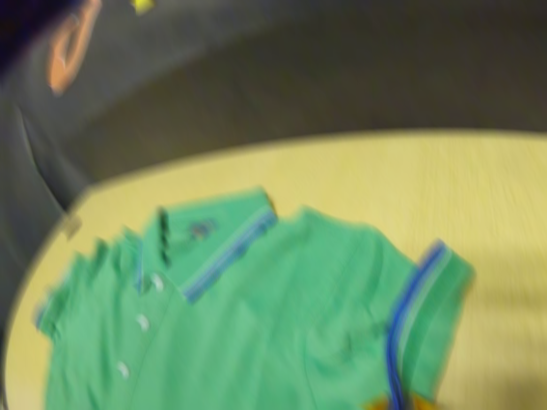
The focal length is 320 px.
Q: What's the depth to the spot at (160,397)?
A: 16.0cm
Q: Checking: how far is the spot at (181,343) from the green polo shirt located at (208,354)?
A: 2.7cm
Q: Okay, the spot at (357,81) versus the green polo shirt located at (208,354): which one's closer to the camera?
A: The green polo shirt located at (208,354)
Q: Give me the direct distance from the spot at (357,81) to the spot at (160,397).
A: 35.1cm
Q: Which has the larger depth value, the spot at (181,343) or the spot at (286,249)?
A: The spot at (286,249)
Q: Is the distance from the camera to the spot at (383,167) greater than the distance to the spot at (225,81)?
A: No
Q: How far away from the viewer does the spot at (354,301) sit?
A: 17.2cm
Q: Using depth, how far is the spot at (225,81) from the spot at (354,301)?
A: 32.0cm
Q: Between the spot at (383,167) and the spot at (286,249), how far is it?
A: 13.3cm
